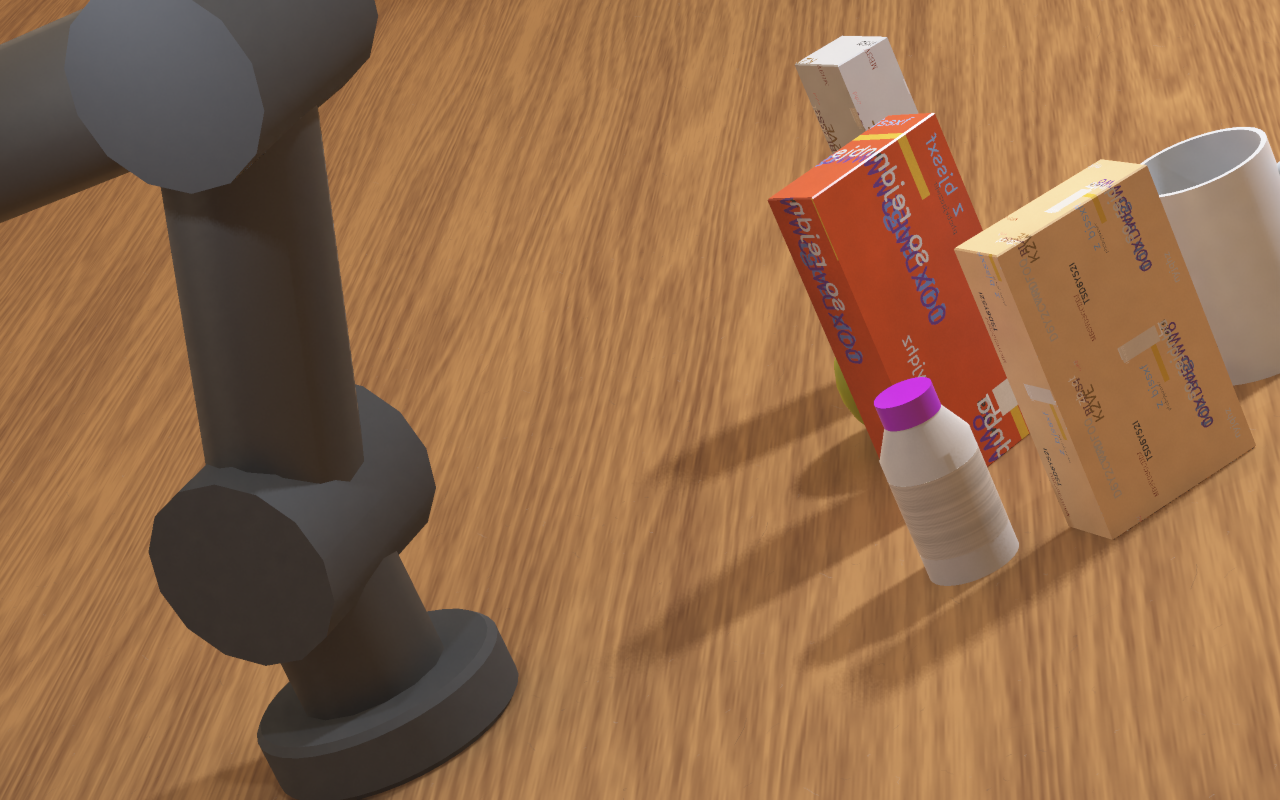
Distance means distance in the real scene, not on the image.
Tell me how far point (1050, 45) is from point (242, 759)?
897 millimetres

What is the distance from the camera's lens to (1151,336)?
156.5 centimetres

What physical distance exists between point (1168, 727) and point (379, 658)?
453 mm

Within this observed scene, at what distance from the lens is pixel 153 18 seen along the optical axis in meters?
1.49

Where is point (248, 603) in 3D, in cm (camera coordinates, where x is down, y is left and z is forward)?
(10.2, 19.6, 163.8)

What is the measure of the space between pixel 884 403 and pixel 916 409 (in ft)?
0.06

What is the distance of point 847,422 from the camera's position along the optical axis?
185.4 cm

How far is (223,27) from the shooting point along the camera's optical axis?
1.47m

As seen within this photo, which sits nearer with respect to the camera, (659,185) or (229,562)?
(229,562)

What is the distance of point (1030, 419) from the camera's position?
1.58m

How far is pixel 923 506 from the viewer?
158.4 cm

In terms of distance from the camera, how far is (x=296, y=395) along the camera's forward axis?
5.247 ft

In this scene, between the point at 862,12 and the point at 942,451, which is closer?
the point at 942,451

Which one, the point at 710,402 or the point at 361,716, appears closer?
the point at 361,716

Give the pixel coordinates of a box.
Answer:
(1106, 347)

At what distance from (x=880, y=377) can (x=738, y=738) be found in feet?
0.75

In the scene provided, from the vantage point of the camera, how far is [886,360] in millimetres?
1670

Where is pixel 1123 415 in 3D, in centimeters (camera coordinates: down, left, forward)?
(0.7, -23.1, 156.4)
